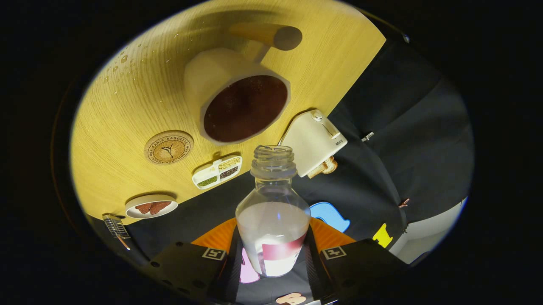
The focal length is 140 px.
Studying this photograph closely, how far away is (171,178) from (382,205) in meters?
1.181

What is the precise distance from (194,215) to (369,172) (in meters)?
1.111

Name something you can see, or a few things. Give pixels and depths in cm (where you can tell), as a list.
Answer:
- bottle (272,220): 9.0 cm
- small divided box (217,171): 35.4 cm
- plate (151,206)
- cup (237,97)
- toaster (314,142): 38.2 cm
- round coaster (169,147): 18.9 cm

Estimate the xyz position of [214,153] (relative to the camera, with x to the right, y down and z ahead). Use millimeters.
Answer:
(-143, -14, 311)

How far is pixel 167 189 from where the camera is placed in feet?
0.908

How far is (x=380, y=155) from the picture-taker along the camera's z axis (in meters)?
0.823

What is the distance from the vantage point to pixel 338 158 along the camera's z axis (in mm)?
817

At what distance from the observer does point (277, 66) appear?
194 millimetres

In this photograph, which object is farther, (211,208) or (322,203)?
(322,203)

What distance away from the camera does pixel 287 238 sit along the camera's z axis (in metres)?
0.086

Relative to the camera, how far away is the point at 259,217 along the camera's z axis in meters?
0.091

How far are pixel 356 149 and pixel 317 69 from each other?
81.1cm

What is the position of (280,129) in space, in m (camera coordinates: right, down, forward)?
(0.019, -0.105, 0.435)

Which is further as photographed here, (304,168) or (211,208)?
(211,208)

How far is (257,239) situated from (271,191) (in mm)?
46

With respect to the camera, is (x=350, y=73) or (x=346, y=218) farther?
(x=346, y=218)

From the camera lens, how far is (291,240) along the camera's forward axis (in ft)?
0.287

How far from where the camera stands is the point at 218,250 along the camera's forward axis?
68 millimetres
